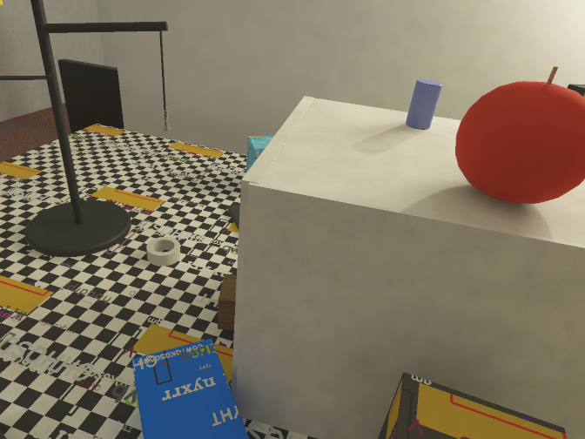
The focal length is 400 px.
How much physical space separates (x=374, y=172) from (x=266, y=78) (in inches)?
29.91

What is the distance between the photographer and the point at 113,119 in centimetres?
191.3

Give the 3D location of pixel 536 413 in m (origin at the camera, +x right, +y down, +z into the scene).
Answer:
(0.184, 0.147, 0.310)

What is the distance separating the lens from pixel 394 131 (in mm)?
394

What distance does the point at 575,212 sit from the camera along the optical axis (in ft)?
0.918

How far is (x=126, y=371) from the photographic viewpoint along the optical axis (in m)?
0.419

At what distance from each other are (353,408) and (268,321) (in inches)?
4.45

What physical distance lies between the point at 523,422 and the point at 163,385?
0.871 feet

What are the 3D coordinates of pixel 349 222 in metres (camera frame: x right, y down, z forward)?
(0.037, 0.002, 0.261)

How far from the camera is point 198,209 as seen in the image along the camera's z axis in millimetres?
717

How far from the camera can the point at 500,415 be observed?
239 mm

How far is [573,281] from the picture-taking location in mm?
251

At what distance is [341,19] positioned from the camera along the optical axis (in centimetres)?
88.0

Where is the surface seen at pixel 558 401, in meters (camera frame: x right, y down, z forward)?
(0.194, 0.133, 0.300)

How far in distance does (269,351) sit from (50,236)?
0.424 m

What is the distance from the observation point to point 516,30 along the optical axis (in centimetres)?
81.0
